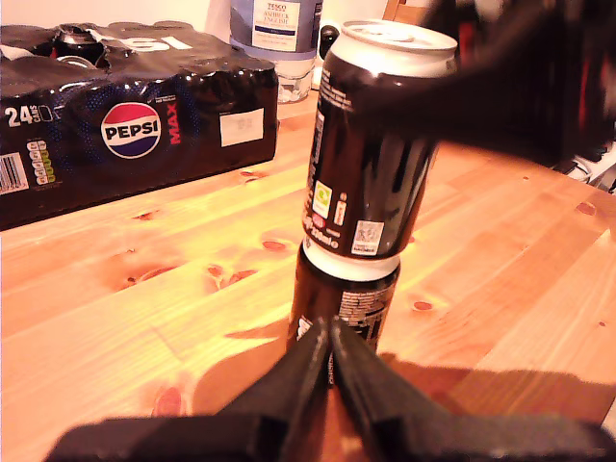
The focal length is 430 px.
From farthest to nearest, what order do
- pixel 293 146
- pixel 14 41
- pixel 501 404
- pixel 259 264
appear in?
1. pixel 293 146
2. pixel 14 41
3. pixel 259 264
4. pixel 501 404

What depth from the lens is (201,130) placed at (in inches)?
19.19

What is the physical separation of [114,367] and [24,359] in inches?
2.34

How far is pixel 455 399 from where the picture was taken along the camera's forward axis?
1.021ft

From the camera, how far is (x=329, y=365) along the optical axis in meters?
0.120

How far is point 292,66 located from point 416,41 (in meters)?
0.580

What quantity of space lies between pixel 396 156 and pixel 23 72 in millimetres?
384

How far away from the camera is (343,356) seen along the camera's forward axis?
0.344 ft

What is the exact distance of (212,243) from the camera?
42.1 cm

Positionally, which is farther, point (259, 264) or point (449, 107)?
point (259, 264)

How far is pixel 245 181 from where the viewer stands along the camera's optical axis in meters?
0.528

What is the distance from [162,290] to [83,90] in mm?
197

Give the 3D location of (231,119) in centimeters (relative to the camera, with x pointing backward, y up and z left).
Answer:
(-50.7, 13.5, 9.6)

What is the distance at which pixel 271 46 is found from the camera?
0.691m

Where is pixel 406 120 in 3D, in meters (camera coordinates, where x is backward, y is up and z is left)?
(-0.178, 0.047, -0.038)

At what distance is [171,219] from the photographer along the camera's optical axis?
444 mm

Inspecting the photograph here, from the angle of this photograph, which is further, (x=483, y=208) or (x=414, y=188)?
(x=483, y=208)

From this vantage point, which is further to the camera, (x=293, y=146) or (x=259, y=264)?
(x=293, y=146)

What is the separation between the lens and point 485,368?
33.8cm

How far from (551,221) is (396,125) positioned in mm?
442

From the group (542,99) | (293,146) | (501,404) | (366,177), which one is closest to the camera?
(542,99)

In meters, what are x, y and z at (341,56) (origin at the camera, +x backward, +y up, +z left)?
(-0.186, 0.077, -0.011)

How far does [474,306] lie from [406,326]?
7.5 centimetres
